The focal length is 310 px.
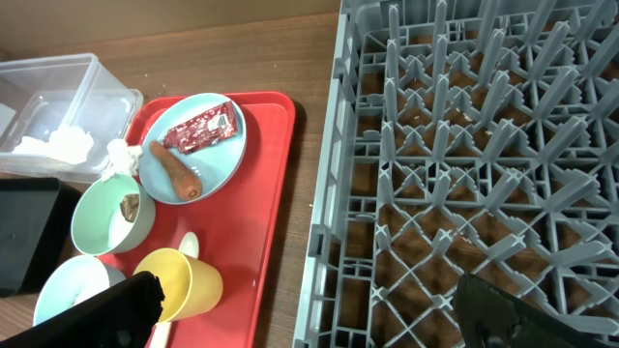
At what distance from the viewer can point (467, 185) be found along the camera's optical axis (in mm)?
334

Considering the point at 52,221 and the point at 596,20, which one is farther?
the point at 52,221

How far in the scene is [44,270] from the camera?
46.4 cm

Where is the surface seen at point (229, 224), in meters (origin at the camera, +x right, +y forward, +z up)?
(-0.102, 0.416, -0.069)

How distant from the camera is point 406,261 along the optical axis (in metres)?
0.330

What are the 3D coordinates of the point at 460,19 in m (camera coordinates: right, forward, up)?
(0.204, 0.411, 0.203)

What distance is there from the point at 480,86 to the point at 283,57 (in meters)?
0.292

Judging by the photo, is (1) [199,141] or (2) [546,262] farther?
(1) [199,141]

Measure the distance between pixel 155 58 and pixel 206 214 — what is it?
36.6 centimetres

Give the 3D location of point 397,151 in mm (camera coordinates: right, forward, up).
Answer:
(107, 369, 26)

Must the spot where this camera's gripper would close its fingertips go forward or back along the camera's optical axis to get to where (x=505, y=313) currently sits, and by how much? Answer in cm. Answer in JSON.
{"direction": "back", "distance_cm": 2.3}

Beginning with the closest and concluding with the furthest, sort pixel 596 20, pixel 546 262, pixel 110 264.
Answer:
pixel 546 262
pixel 596 20
pixel 110 264

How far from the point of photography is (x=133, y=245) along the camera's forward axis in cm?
43.3

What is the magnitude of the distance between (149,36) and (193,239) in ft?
1.554

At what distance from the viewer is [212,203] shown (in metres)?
0.437

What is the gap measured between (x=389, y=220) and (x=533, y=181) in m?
0.149

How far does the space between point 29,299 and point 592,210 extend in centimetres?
72.7

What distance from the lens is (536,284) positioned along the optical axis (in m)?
0.275

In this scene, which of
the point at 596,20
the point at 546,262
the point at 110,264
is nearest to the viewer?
the point at 546,262

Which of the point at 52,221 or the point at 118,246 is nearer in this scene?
the point at 118,246

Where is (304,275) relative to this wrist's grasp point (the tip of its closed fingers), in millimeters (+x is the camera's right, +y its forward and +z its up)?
(-2, 170, -52)

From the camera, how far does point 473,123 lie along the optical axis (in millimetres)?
365

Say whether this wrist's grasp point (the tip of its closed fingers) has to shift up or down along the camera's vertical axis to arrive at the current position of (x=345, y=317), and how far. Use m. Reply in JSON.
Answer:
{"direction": "down", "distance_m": 0.116}

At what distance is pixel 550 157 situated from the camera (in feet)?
1.003

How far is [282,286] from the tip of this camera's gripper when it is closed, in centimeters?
28.9

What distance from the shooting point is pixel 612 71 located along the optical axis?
34.2cm

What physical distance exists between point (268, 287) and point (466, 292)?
312 millimetres
